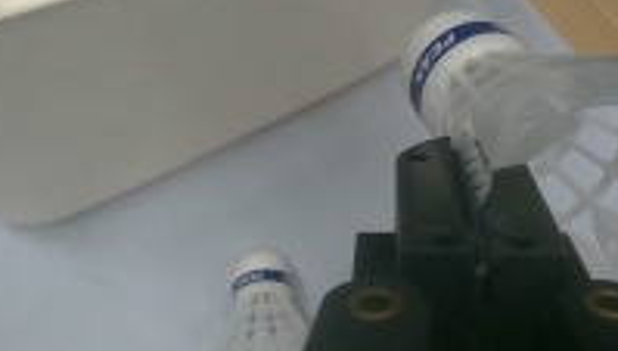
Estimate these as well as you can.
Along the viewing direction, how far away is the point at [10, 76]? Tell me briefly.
Around 21.6 centimetres.

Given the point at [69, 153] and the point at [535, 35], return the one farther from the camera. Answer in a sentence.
The point at [535, 35] is further.

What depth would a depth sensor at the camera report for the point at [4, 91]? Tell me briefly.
Depth: 22.1 centimetres.

